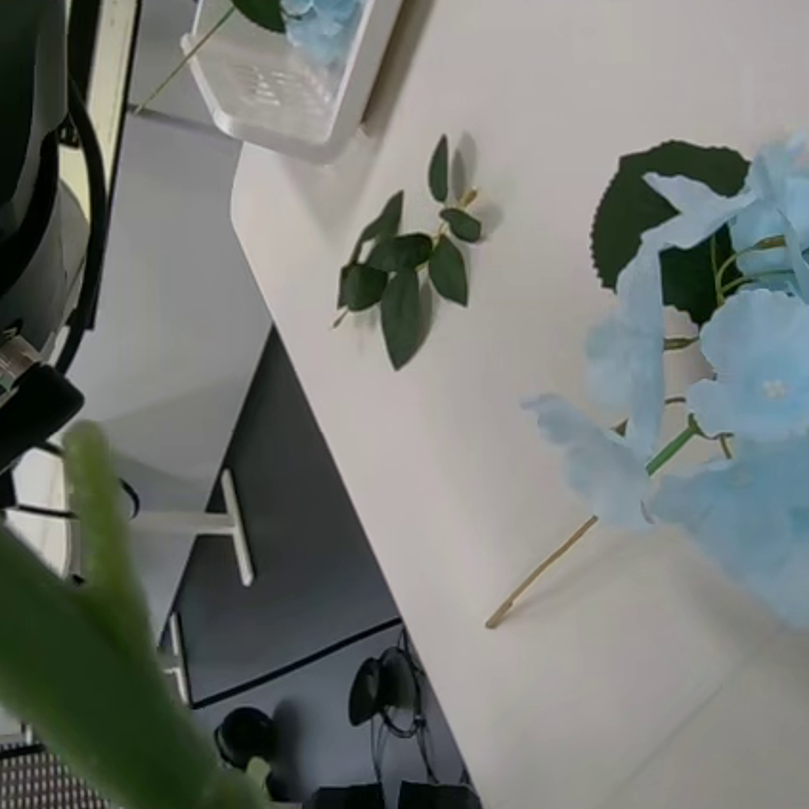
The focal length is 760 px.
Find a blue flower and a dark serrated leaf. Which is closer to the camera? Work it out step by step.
Blue flower: at (773, 366), depth: about 19.4 cm
Dark serrated leaf: at (400, 310), depth: about 54.9 cm
Compare the depths: 19.4 < 54.9
Closer to the camera: blue flower
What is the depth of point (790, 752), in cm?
27.7
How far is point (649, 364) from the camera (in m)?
0.23
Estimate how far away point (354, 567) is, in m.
2.30
